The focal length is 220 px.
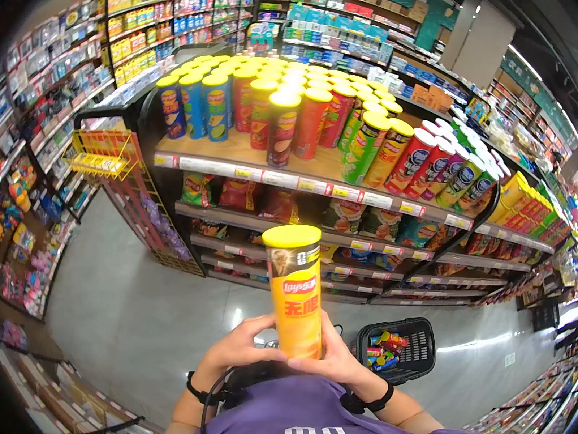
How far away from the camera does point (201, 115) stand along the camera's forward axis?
0.588 meters

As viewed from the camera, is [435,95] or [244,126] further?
[435,95]

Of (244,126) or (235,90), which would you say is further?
(244,126)

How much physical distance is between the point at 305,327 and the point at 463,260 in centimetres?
115.3

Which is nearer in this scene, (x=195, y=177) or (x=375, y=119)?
(x=375, y=119)

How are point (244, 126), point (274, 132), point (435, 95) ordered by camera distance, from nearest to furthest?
point (274, 132) < point (244, 126) < point (435, 95)

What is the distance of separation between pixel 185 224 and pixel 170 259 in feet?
1.615

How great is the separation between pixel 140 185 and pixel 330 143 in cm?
71.0

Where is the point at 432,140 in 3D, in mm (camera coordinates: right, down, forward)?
(371, -199, 466)

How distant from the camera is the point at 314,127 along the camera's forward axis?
54.1 centimetres

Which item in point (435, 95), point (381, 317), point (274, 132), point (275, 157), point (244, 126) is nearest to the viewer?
point (274, 132)

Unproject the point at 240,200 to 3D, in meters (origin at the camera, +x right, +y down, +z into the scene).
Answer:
(-0.180, -0.061, 0.813)

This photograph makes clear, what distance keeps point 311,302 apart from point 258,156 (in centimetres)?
47.4

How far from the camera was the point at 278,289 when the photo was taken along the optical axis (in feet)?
0.842

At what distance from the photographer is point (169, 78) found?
1.618 feet

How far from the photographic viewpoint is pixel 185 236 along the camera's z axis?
1.058 m

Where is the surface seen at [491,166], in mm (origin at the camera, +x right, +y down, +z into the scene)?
(680, -171, 499)

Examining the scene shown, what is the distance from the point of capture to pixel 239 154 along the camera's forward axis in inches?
24.67

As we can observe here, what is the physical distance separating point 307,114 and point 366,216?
48.5cm

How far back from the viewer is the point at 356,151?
1.735ft

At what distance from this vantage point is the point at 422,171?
1.783 feet

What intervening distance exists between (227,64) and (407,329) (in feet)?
5.926

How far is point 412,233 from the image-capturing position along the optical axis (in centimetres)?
79.1
